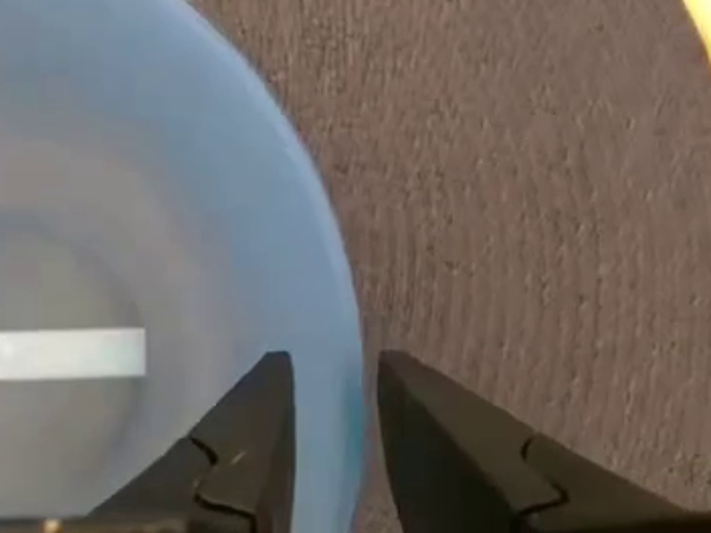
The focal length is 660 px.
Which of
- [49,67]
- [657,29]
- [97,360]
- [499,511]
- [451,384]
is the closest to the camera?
[499,511]

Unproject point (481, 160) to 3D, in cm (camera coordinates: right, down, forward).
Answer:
(3.5, -3.0, 19.0)

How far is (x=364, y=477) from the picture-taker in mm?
171

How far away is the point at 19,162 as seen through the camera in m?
0.152

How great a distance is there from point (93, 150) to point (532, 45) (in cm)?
12.8

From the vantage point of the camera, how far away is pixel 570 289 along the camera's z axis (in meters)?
0.188

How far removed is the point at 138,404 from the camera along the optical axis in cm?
15.9

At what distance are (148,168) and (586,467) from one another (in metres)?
0.118

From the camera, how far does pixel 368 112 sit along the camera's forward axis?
7.36 inches

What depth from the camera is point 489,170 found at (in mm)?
190

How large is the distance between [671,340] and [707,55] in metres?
0.086

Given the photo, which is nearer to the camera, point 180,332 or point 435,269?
point 180,332

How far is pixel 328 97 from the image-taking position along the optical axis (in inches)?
7.32

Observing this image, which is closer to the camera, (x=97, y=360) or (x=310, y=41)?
(x=97, y=360)

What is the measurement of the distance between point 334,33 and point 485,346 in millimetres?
98

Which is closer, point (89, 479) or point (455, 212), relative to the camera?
point (89, 479)

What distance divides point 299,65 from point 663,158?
107 mm

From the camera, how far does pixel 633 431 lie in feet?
0.606

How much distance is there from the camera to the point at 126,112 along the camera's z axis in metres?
0.145

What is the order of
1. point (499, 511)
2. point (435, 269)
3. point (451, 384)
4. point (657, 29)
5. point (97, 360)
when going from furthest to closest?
point (657, 29)
point (435, 269)
point (97, 360)
point (451, 384)
point (499, 511)

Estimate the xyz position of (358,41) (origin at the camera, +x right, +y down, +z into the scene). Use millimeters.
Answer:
(0, -65, 190)

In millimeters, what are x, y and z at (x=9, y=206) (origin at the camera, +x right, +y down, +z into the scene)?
(-88, -15, 156)

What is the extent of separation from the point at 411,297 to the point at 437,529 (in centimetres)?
10.2
